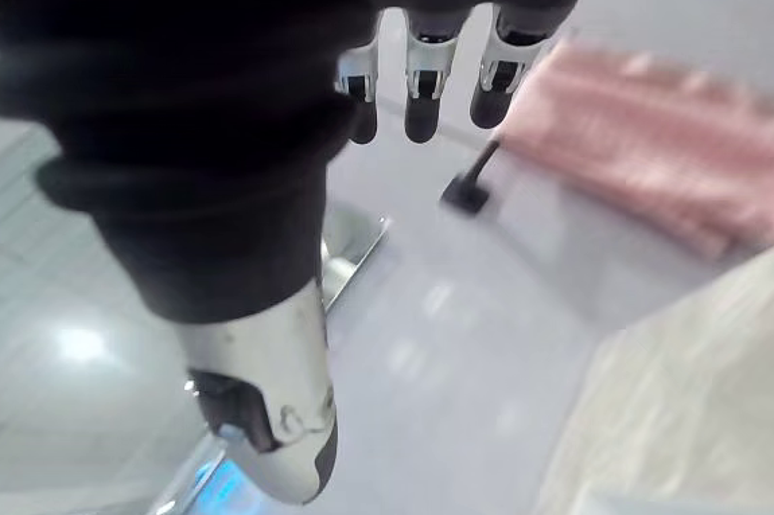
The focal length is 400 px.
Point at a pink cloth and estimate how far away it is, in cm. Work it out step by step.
Position in the image: (688, 151)
Edge pixels: (628, 209), (700, 72)
Size in pixels = sqrt((700 - 628)**2 + (209 - 72)**2) = 155 px
True size ~ 19.8 cm
Distance from the camera = focal length * true size / size in pixels = 400 * 19.8 / 155 = 51.1 cm
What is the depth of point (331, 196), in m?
0.582
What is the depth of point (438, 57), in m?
0.133
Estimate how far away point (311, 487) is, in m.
0.101
